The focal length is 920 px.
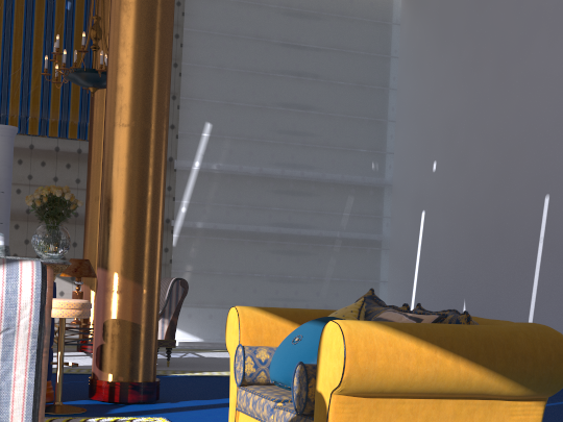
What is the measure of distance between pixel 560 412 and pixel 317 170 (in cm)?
700

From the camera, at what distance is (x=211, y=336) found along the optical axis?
13.4 metres

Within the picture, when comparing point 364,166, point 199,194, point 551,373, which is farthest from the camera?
point 364,166

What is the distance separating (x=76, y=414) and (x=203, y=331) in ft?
23.5

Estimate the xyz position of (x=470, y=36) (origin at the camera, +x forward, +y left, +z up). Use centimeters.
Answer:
(1263, -253, 232)

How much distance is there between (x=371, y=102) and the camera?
1450cm

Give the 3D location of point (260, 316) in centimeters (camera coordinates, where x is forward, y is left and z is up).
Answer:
(492, 11, -56)

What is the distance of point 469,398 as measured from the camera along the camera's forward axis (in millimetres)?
3647

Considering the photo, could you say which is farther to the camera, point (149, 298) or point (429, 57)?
point (429, 57)

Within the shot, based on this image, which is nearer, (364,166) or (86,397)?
(86,397)

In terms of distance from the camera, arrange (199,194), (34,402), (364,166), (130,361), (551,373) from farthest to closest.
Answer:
(364,166) > (199,194) > (130,361) > (551,373) > (34,402)

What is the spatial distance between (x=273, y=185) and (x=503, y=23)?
4.05 metres

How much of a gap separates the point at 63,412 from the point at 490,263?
6.87 meters

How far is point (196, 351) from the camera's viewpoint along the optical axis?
40.7ft

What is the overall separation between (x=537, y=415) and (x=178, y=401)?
13.1ft

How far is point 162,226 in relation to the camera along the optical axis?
7.17 meters

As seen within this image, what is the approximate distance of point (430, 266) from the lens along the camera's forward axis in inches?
518

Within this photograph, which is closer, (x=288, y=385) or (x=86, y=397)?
(x=288, y=385)

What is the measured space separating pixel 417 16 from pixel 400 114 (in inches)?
57.8

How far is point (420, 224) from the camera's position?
13543 millimetres

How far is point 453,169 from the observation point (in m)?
12.8

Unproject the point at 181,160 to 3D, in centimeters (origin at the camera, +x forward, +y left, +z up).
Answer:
(1347, 145, 72)

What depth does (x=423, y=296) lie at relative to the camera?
13264 millimetres
